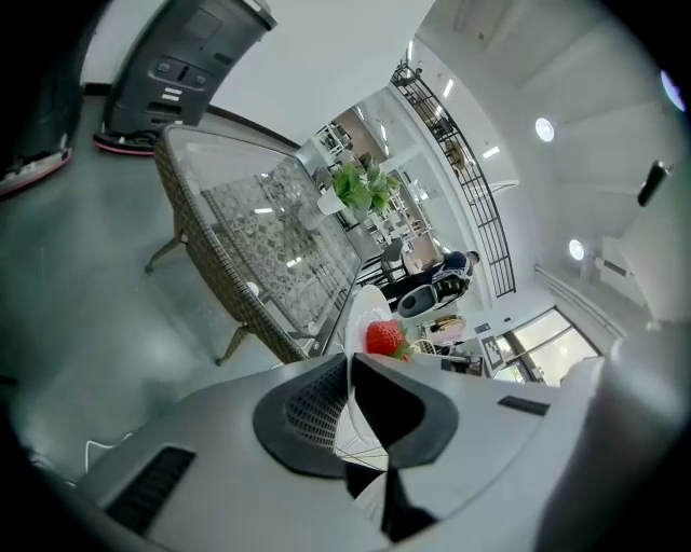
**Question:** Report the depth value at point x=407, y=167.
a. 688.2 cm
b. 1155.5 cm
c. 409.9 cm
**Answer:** c

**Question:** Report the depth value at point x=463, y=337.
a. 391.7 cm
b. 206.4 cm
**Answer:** a

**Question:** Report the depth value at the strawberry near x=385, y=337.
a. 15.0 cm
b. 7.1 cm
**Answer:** a

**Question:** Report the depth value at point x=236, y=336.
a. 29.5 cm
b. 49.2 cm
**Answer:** b

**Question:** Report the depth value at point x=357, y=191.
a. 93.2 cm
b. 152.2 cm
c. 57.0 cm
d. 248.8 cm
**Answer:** c

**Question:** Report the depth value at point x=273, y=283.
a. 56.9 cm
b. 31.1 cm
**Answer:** b

